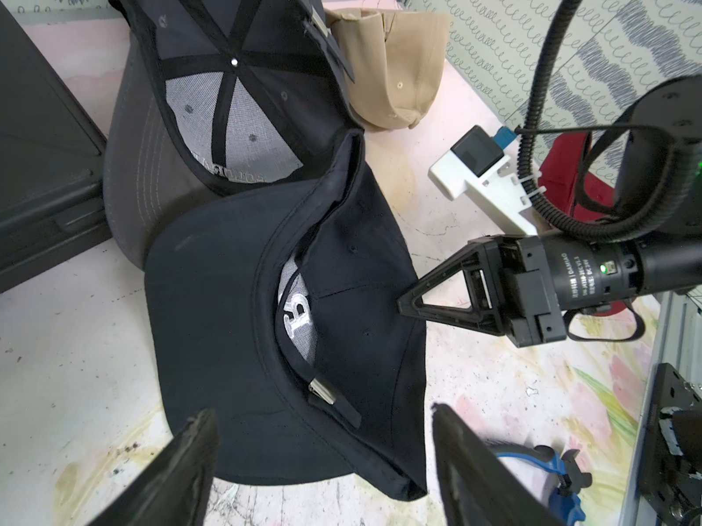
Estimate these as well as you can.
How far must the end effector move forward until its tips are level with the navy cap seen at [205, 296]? 0.102 m
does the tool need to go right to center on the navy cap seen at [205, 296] no
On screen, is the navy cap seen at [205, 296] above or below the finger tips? above
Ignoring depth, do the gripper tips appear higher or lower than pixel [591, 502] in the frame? higher
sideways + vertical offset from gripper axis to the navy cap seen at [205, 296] 0.079 m left and 0.024 m down
